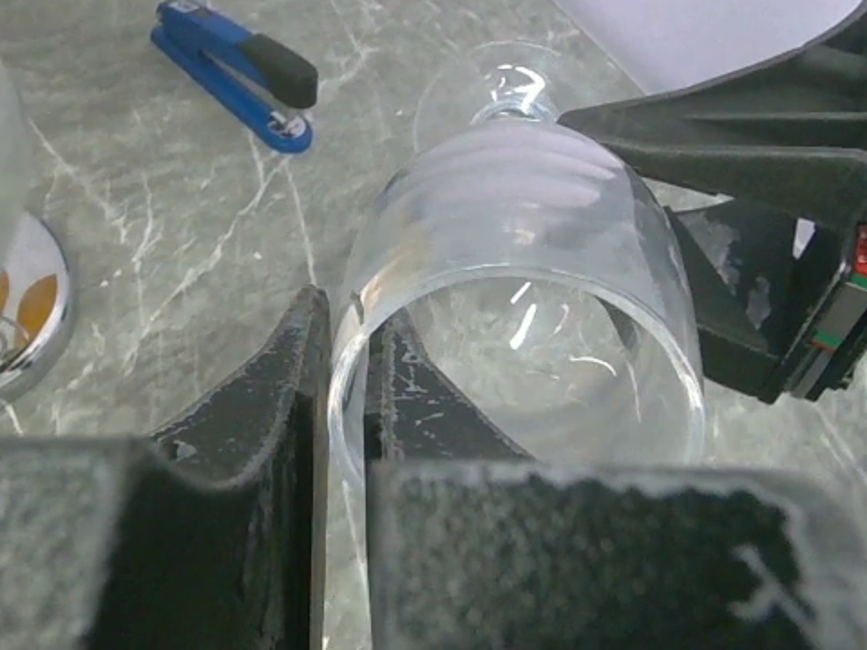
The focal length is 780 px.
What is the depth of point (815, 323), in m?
0.208
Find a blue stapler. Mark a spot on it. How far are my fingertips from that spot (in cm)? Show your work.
Where the fingertips would meet: pixel (358, 312), depth ≈ 14.9 cm
Blue stapler: pixel (238, 71), depth ≈ 55.1 cm
Ahead = object depth - fingertip depth = 55.1 - 14.9 = 40.2 cm
Right of the fingertips ≈ -10.1 cm
Down from the fingertips ≈ -12.2 cm
Total distance = √(ahead² + right² + down²) = √(40.2² + (-10.1)² + (-12.2)²) = 43.2 cm
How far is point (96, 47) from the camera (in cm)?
57.3
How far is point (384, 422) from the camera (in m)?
0.087
